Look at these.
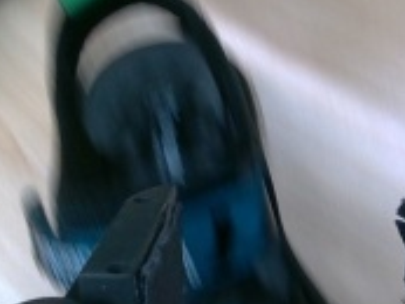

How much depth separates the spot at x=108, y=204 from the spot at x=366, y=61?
0.062m.
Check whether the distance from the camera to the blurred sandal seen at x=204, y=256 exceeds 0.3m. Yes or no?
No.
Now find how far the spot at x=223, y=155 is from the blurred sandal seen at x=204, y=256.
0.031m.
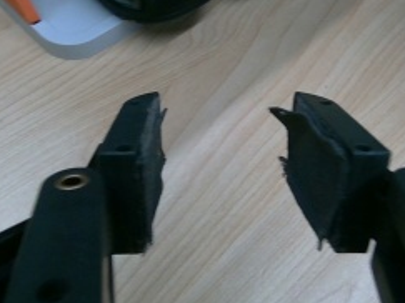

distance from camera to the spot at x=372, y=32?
0.247m.
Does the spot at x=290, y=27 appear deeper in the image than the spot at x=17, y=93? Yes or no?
Yes.
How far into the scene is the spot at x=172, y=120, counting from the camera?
0.197m.
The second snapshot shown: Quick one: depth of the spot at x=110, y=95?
0.200m.
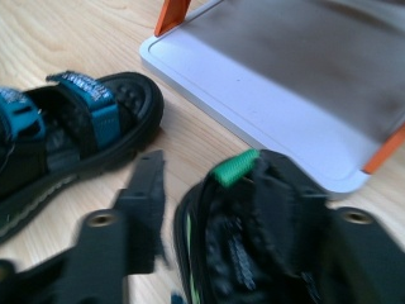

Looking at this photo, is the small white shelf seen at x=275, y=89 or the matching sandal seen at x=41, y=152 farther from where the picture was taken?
The small white shelf.
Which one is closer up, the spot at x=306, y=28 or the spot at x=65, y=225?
The spot at x=65, y=225.
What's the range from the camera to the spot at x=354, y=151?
0.210m.
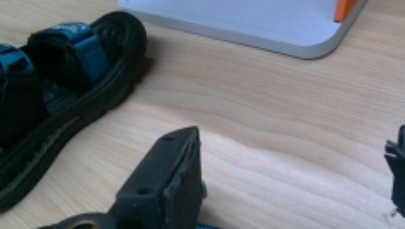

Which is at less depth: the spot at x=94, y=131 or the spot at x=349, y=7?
The spot at x=349, y=7.
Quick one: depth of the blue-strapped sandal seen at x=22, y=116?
0.279m.
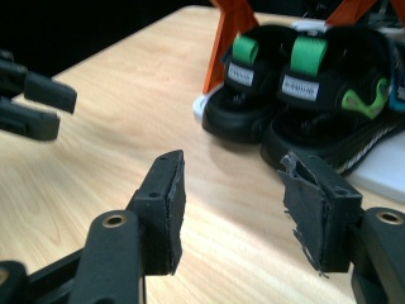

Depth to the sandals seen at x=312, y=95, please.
0.192m.
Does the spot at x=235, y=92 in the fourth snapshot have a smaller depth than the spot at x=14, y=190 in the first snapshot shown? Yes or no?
No.
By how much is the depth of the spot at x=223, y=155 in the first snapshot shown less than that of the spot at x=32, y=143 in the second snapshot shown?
0.033m.
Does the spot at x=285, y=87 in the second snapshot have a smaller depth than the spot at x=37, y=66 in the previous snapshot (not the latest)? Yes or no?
Yes.
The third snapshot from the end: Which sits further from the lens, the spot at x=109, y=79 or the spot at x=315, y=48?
The spot at x=315, y=48.
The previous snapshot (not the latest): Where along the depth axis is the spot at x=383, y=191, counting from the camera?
0.194m.
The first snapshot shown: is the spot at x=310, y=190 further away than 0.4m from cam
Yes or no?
No.
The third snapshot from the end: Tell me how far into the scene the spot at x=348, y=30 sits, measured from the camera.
0.287m.
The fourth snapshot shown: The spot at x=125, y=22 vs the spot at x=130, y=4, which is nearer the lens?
The spot at x=125, y=22.
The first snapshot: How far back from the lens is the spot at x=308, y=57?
0.221m.
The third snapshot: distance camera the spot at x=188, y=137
0.235m.
